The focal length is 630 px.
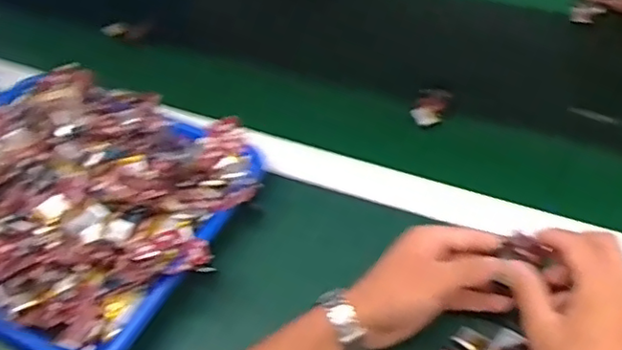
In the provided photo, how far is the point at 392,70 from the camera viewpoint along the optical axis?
1126 mm

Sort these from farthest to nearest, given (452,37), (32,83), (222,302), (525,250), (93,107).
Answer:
(452,37)
(32,83)
(93,107)
(222,302)
(525,250)

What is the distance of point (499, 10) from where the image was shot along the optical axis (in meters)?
1.115

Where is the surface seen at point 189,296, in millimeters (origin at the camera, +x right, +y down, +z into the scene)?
(-99, 103, 554)

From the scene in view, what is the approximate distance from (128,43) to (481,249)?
1.782 feet

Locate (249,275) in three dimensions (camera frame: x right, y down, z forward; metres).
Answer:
(-0.053, 0.091, 0.585)

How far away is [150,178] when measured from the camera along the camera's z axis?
1.922 ft

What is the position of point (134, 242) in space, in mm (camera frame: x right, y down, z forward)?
(-144, 56, 555)

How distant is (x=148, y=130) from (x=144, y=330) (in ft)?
0.626

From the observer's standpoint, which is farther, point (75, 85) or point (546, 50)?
point (546, 50)

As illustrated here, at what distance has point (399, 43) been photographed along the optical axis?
3.613ft

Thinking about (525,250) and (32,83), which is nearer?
(525,250)

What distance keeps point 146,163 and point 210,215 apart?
76 mm

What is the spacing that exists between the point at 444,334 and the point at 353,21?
682mm

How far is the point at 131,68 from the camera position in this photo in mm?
822

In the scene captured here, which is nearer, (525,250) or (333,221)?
(525,250)

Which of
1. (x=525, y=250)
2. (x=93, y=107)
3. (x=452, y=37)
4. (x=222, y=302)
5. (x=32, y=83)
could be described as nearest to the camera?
(x=525, y=250)

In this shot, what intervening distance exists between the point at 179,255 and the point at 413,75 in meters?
0.706

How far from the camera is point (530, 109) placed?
1.225m

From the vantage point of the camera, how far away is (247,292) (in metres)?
0.585

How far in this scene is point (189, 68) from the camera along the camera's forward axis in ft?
2.743

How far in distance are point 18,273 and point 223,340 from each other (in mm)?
176

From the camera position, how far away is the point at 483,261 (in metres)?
0.466
